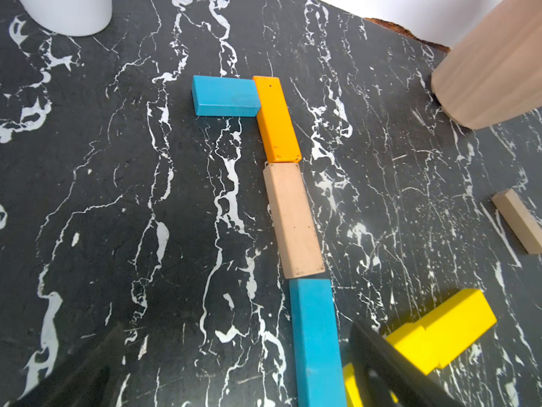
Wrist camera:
Operator: how far to strafe and how far to raise or lower to aim at the long yellow block seen at column 431, row 340
In m, please. Reply in plain English.
Robot: The lateral and vertical move bringing the gripper in line with the long yellow block seen at column 431, row 340 is 0.158 m to the right and 0.092 m down.
Operator: Compute the distance along the gripper's forward axis from the finger tips to the long yellow block seen at column 431, row 340. In m, please. Reply in plain English.
Robot: The gripper's remaining advance to be level with the long yellow block seen at column 431, row 340 is 0.058 m.
Operator: gripper axis vs the tan block seen at column 298, row 244: inside 0.03 m? Answer yes or no.
Robot: no
Operator: What is the remaining forward travel for the fingers to reach the tan block seen at column 298, row 244? In m, please. Reply in plain English.
Robot: The gripper's remaining advance to be level with the tan block seen at column 298, row 244 is 0.087 m.
